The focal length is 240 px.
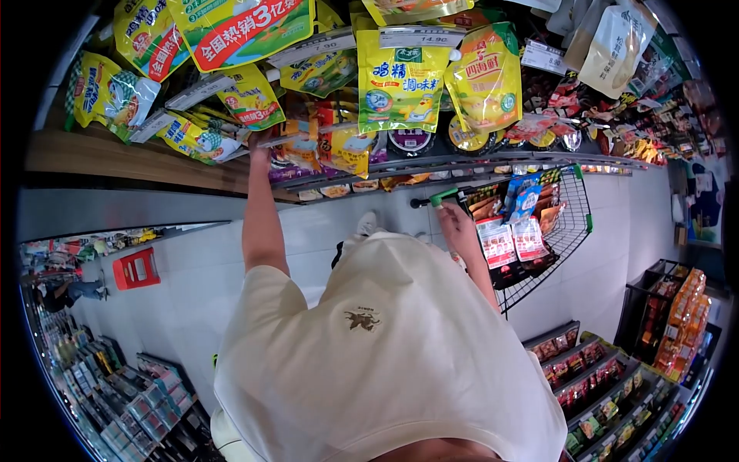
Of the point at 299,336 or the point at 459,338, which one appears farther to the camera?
the point at 459,338

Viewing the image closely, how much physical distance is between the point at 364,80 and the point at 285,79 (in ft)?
0.42

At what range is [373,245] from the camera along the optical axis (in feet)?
1.44

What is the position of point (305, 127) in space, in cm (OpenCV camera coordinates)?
(-17.8, -26.5, 51.1)

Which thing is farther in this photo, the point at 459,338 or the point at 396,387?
the point at 459,338

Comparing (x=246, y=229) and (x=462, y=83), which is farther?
(x=246, y=229)

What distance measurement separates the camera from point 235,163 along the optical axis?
0.65 meters

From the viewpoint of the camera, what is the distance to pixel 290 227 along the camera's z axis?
1.66m

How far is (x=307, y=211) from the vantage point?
162.3 cm

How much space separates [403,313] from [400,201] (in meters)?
1.47

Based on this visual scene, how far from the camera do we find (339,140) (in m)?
0.55

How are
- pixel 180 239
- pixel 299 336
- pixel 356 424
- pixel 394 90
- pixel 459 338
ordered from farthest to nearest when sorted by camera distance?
pixel 180 239 > pixel 394 90 > pixel 459 338 > pixel 299 336 > pixel 356 424

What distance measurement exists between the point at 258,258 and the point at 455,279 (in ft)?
1.16

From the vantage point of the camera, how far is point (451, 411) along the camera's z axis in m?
0.15

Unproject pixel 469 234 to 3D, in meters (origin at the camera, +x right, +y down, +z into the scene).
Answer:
(0.199, -0.004, 0.493)

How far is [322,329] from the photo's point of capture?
0.21m

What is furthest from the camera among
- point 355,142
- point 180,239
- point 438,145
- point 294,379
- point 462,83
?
point 180,239

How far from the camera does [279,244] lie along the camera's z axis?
0.46 meters

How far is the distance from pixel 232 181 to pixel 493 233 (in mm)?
1067

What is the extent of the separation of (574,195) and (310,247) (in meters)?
1.76

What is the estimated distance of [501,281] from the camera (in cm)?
92.7

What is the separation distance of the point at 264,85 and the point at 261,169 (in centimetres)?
26.0

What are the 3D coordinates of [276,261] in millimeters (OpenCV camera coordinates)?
(-193, 46, 417)
